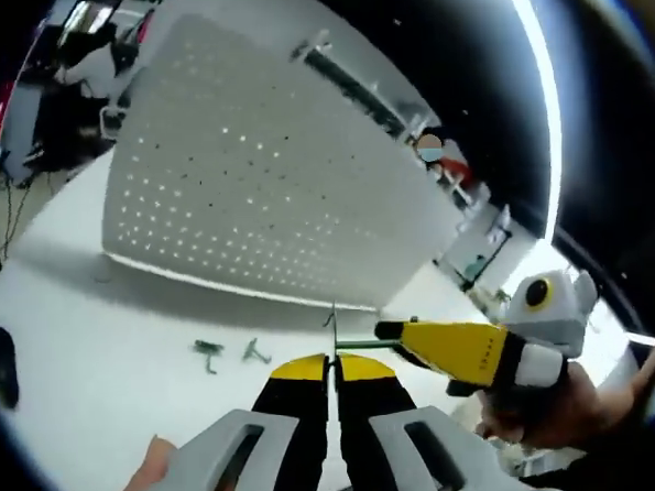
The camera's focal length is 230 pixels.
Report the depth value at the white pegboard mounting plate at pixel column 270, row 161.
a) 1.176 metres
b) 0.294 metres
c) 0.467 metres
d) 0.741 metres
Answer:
b
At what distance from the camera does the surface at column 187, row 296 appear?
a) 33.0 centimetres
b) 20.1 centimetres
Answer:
a
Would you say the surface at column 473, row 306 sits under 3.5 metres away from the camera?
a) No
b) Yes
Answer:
b
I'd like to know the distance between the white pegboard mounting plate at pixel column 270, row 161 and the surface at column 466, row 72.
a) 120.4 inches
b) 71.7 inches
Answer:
a
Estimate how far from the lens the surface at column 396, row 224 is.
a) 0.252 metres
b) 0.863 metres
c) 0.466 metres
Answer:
c
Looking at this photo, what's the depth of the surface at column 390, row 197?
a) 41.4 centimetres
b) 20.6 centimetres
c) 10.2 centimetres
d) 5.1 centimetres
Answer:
a
